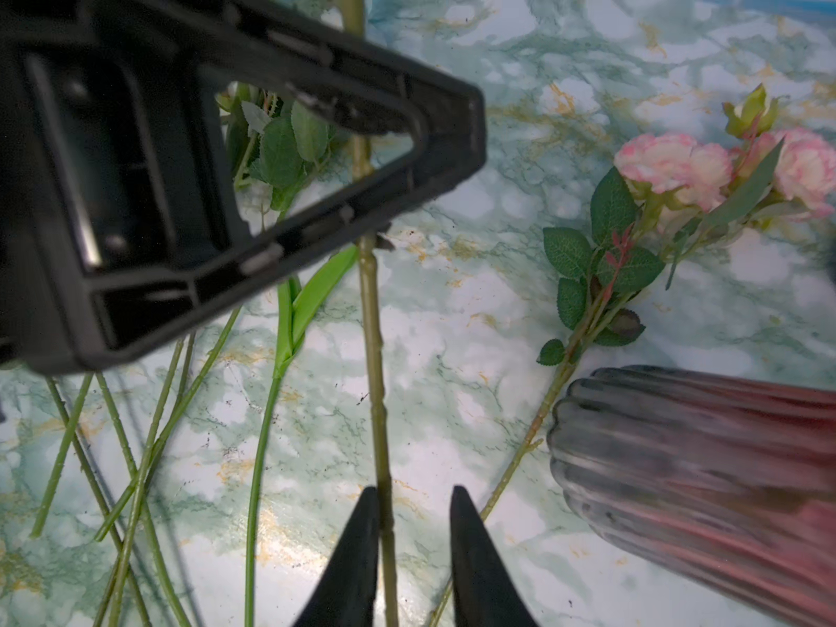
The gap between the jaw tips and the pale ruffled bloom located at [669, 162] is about 10.4 in.
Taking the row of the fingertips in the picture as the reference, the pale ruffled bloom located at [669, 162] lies above it.
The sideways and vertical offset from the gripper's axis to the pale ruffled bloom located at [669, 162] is 6.8 in to the right and 2.5 in up.
